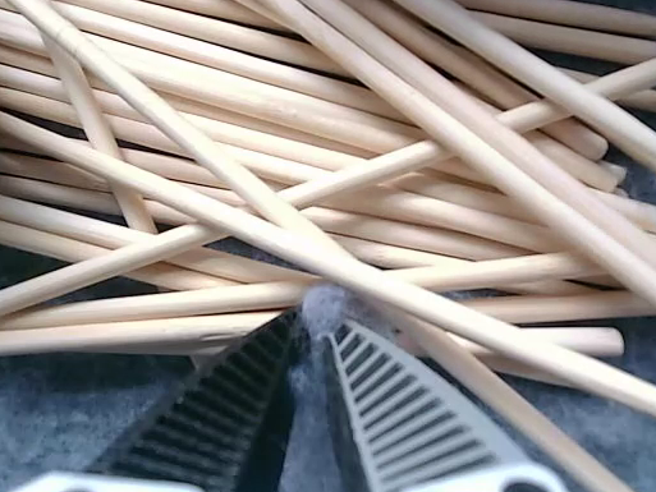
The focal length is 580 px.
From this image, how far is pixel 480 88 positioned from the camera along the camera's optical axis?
0.422 ft

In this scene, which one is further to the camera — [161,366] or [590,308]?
[161,366]

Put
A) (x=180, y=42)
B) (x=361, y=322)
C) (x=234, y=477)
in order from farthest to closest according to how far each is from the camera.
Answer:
(x=180, y=42), (x=361, y=322), (x=234, y=477)

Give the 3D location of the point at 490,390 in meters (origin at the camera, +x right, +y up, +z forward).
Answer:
(0.032, -0.028, 0.114)

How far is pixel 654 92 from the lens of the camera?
12.7cm

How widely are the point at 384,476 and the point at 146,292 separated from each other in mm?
88

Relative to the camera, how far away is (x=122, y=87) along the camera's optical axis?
126mm

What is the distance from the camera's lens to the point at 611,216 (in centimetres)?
10.8

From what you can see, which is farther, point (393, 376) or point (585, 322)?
point (585, 322)

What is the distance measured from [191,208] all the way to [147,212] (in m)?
0.020

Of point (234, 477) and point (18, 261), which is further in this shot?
point (18, 261)

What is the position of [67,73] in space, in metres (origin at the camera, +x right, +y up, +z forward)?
(-0.062, 0.041, 0.137)

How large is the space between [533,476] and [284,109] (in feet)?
0.312

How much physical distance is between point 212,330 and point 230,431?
4.4 cm

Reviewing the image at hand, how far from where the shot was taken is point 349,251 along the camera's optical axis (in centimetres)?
13.4

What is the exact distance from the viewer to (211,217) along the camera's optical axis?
120 mm

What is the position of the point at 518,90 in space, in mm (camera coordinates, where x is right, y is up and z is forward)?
(42, 34, 127)

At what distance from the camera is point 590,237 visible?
10.7 centimetres

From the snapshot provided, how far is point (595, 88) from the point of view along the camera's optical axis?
0.117 meters

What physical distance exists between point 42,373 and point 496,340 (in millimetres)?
114

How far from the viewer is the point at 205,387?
3.73 inches

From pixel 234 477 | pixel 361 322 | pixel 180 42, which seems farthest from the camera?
pixel 180 42

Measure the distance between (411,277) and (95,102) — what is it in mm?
86
